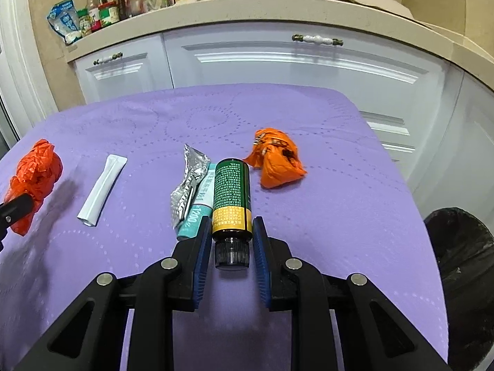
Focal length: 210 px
- Please tell me the depth of the dark bottle at [232, 235] as seen from the camera.
A. 4.5 in B. 21.1 in C. 9.7 in D. 45.7 in
- A
- the dark bottle at [232, 235], width
A. 1.4 in B. 2.4 in C. 0.9 in
- C
- Distance of the dark bottle at [232, 235] relative to the white tube at [90, 212]?
A. 2.8 in B. 11.1 in C. 1.4 in D. 5.5 in
- D
